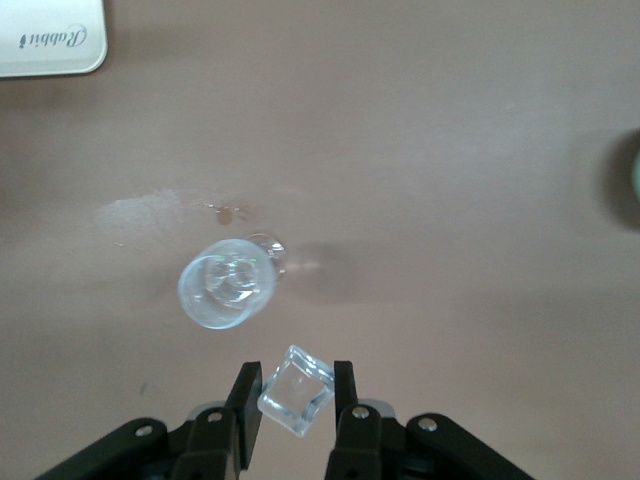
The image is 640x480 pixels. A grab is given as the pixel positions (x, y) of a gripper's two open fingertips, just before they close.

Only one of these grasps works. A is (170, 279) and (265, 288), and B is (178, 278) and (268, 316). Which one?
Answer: B

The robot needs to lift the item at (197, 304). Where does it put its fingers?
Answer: [[200, 241], [261, 320]]

